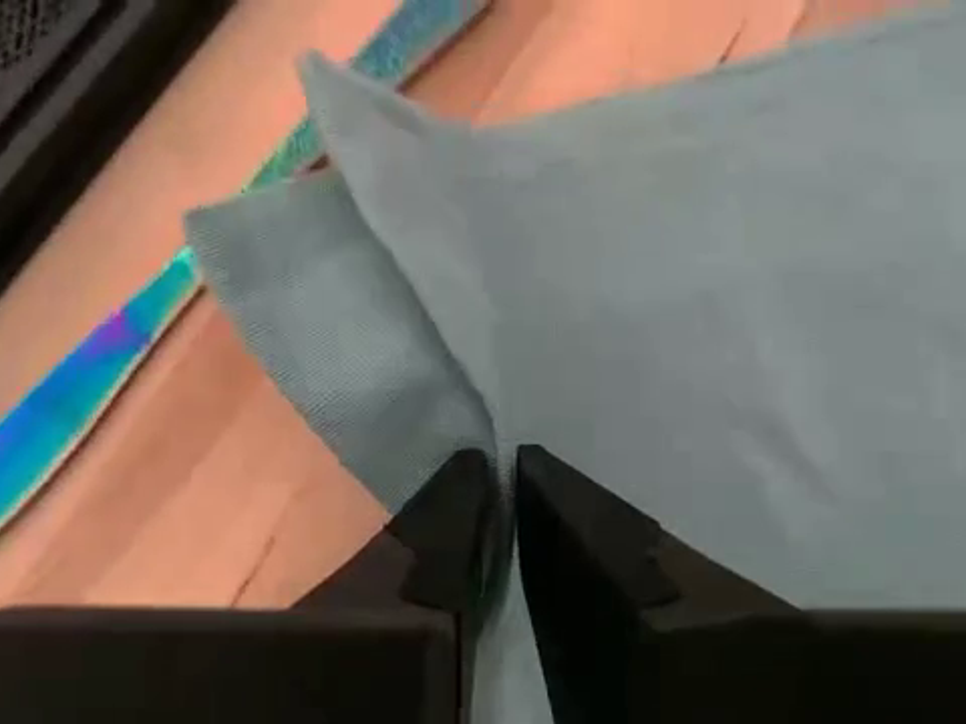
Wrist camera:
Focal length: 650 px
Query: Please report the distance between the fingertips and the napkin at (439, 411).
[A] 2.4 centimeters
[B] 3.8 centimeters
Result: [B]
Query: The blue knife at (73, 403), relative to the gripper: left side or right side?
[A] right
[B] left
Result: [B]
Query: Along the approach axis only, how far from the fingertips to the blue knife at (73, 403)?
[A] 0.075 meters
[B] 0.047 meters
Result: [B]
